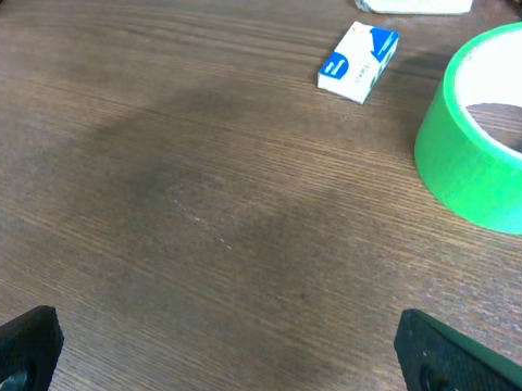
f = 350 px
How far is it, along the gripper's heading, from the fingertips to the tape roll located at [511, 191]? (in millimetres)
It's 65 mm.
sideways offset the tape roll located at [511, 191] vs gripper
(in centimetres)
I'd say 11.9 cm right.
